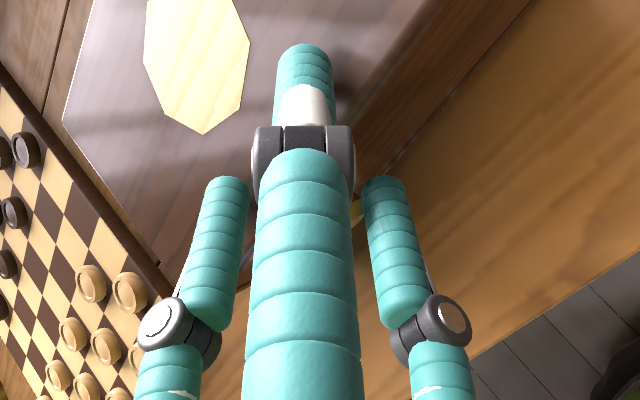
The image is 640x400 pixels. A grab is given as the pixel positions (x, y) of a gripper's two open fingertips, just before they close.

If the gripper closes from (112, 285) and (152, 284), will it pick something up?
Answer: Yes

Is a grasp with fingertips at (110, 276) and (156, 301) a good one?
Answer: Yes

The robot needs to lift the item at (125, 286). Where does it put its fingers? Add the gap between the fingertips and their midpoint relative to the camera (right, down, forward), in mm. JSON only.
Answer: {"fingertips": [[119, 258], [146, 323]], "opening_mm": 50, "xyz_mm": [-132, 64, 337]}

